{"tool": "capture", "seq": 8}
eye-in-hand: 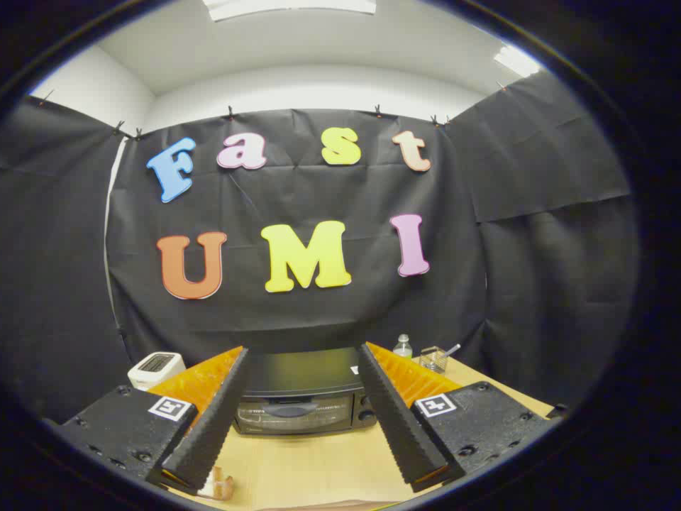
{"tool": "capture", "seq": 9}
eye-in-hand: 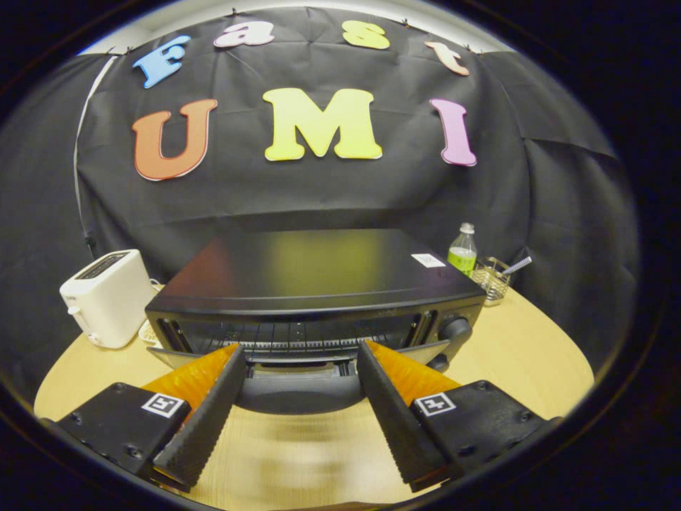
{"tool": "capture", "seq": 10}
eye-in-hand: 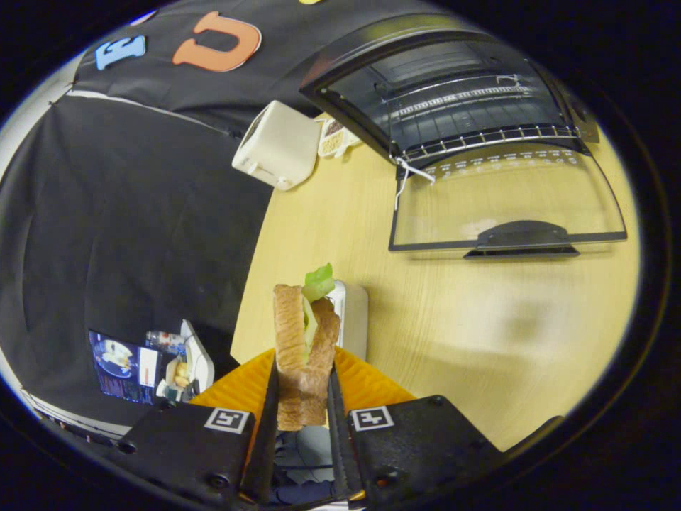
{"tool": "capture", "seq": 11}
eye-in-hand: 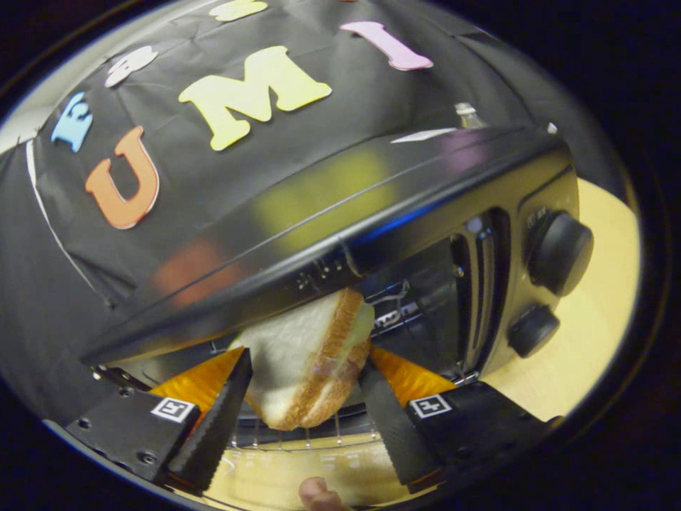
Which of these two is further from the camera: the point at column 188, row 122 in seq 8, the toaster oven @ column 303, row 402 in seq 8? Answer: It would be the point at column 188, row 122 in seq 8.
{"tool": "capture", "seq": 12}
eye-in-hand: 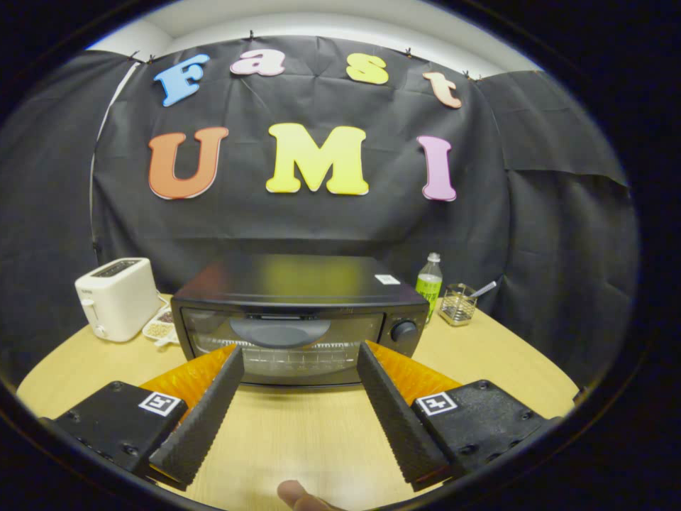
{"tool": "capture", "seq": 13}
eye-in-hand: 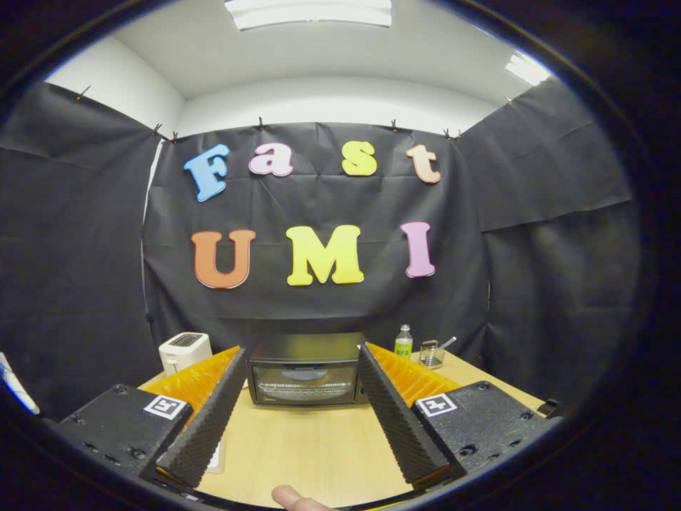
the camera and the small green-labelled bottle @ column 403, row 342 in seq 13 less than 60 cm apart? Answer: No
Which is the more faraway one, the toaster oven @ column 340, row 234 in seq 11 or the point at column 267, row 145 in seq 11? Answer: The point at column 267, row 145 in seq 11 sits farther back.
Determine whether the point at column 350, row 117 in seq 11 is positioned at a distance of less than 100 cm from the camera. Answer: Yes
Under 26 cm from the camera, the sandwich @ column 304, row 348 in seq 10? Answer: Yes
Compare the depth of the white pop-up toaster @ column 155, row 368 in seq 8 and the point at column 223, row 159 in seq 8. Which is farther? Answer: The farther one is the point at column 223, row 159 in seq 8.
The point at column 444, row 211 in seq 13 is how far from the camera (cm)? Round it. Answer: 123 cm or so.
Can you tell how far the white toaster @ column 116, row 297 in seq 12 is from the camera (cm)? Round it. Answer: About 30 cm.
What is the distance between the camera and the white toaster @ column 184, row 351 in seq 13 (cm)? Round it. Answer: Close to 51 cm.
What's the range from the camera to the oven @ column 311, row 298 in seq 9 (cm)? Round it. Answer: Approximately 18 cm.
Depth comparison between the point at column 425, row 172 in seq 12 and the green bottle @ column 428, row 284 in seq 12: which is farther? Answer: Probably the point at column 425, row 172 in seq 12.
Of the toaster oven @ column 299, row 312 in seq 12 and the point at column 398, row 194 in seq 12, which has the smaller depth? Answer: The toaster oven @ column 299, row 312 in seq 12 is closer.
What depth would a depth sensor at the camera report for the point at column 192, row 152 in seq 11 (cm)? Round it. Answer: 45 cm, roughly.
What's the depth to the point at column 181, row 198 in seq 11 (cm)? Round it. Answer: The depth is 49 cm.
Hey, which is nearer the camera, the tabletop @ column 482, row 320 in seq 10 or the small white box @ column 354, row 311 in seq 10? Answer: I'd say the tabletop.
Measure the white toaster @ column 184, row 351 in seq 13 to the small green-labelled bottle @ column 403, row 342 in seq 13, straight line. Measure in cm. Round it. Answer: It comes to 70 cm.
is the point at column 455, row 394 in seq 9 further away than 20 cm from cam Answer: No
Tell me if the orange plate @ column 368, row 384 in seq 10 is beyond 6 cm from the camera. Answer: Yes
